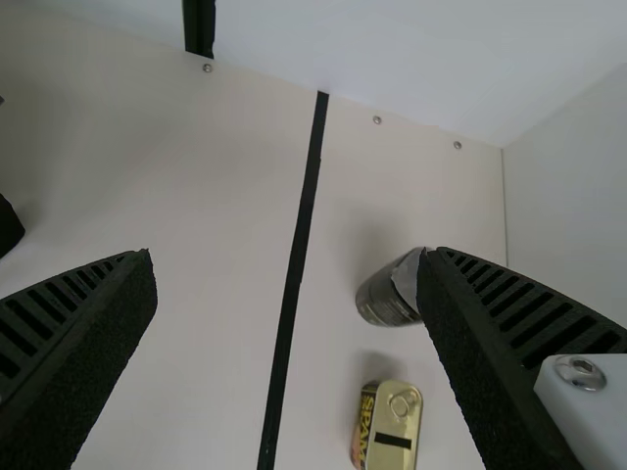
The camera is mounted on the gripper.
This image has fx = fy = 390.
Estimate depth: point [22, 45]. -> 472 mm
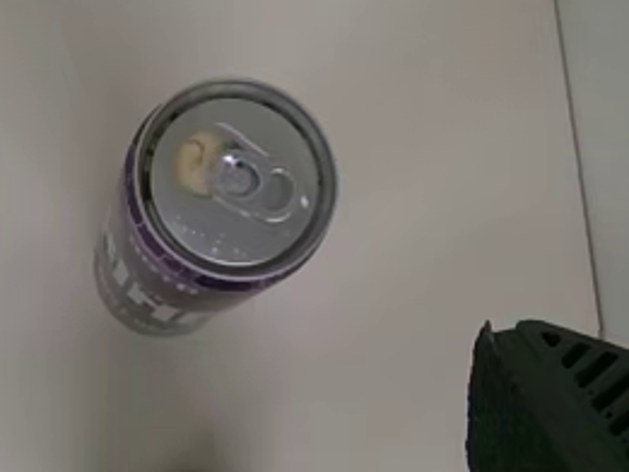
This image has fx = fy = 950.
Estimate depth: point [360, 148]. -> 423 mm
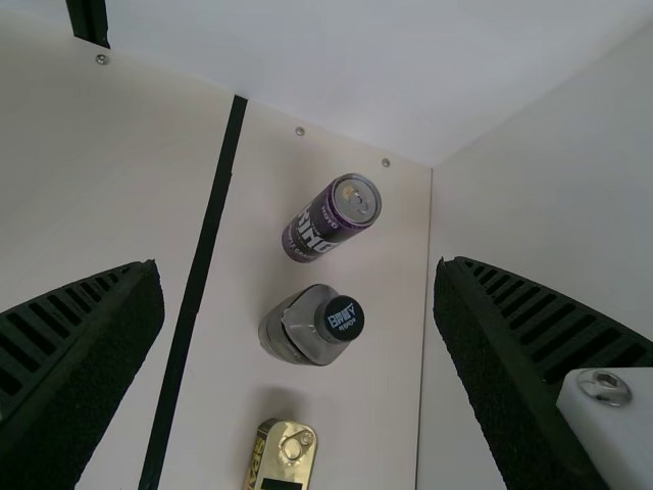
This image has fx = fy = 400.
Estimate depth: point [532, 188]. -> 447 mm
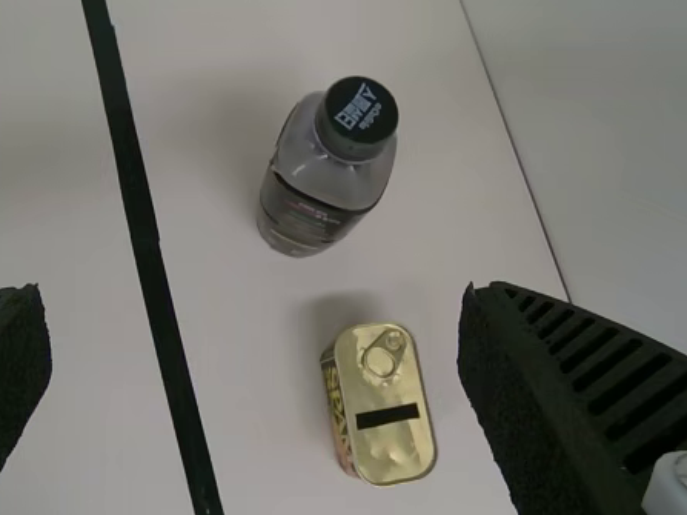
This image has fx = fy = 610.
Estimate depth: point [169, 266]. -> 418 mm
